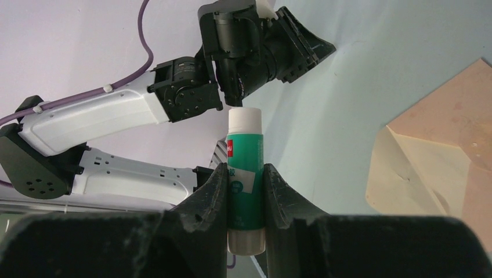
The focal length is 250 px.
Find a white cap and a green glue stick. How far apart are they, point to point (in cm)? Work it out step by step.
White cap: pixel (245, 117), depth ≈ 12.5 cm
Green glue stick: pixel (245, 136), depth ≈ 12.3 cm
Offset in the image plane ≈ 1.0 cm
Depth offset = 12.5 - 12.3 = 0.2 cm
Distance = sqrt(offset in the image plane^2 + depth offset^2) = sqrt(1.0^2 + 0.2^2) = 1.0 cm
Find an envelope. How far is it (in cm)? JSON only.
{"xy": [429, 179], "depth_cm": 26.6}
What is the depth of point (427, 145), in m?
0.275
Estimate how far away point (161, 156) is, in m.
0.773
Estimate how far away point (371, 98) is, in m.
0.356
